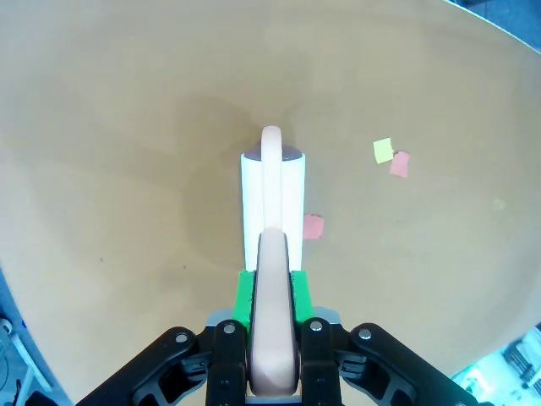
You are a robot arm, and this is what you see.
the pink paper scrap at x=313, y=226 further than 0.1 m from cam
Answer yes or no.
yes

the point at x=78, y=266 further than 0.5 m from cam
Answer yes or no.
no

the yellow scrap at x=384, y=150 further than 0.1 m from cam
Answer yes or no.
yes

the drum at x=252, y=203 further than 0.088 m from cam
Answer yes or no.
yes

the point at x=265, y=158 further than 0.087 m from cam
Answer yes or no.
yes

